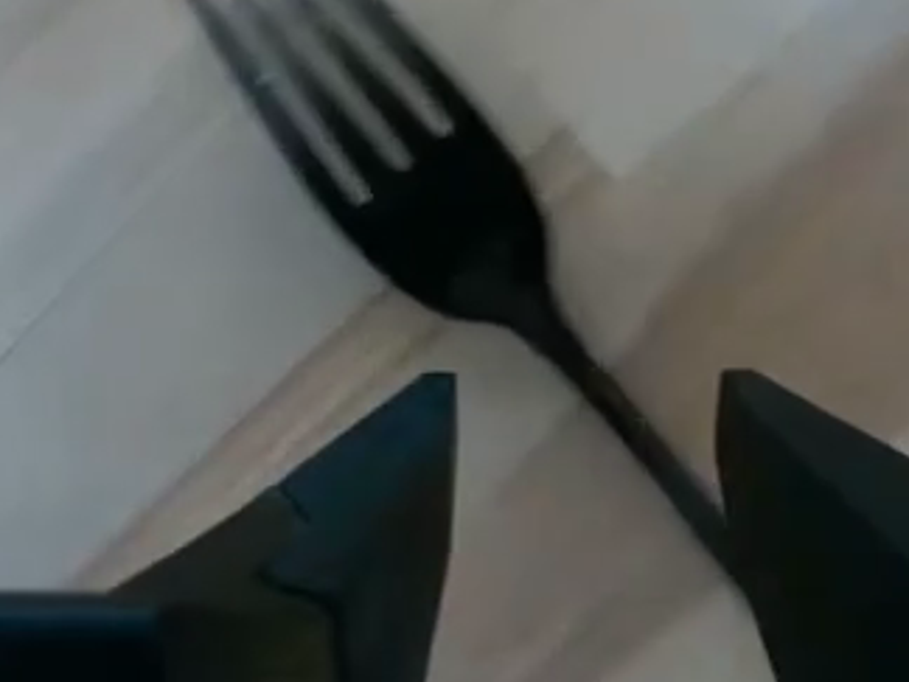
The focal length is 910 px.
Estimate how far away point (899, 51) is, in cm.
12.3
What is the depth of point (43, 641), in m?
0.034
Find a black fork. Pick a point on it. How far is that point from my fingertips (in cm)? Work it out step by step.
Where the fingertips would meet: at (600, 416), depth ~ 11.0 cm
Black fork: at (413, 225), depth ~ 11.1 cm
Ahead = object depth - fingertip depth = 11.1 - 11.0 = 0.1 cm
Right of the fingertips ~ -2.3 cm
Down from the fingertips ~ -2.3 cm
Straight-line distance = sqrt(ahead**2 + right**2 + down**2) = sqrt(0.1**2 + (-2.3)**2 + (-2.3)**2) = 3.3 cm
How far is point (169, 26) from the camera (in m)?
0.116
